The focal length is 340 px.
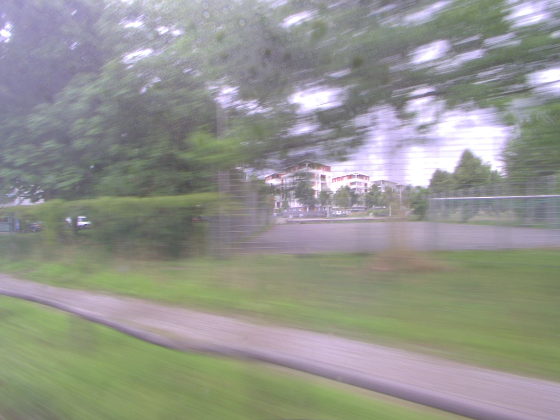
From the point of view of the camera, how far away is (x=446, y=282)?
22.4ft

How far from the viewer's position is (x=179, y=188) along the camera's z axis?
47.8 feet

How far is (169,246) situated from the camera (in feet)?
41.6

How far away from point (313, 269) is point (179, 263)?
478cm

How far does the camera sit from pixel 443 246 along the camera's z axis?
12432 millimetres

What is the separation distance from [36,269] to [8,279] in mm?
595

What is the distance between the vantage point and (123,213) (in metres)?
7.82

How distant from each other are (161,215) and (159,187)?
1.06 meters

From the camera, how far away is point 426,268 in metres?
7.82

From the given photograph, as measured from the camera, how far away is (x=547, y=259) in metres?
9.96

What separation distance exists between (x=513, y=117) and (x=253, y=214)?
23.1 meters

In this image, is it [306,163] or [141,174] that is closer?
[306,163]

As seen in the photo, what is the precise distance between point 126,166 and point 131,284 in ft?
23.8

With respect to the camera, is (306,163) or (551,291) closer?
(551,291)

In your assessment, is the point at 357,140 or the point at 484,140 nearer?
the point at 357,140

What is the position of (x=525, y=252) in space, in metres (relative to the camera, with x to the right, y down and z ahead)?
(8.57, 1.43, 11.55)

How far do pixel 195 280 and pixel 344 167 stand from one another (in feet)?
23.2

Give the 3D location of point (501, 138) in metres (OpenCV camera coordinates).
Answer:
(7.99, -2.47, 12.03)

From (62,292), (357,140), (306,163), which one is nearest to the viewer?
(62,292)

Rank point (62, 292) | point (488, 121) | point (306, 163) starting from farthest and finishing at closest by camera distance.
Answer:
point (306, 163)
point (62, 292)
point (488, 121)

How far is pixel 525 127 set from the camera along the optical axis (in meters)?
5.05

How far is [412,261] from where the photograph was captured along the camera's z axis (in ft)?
25.5

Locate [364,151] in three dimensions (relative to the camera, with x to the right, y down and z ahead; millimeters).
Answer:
(3078, -2027, 12369)
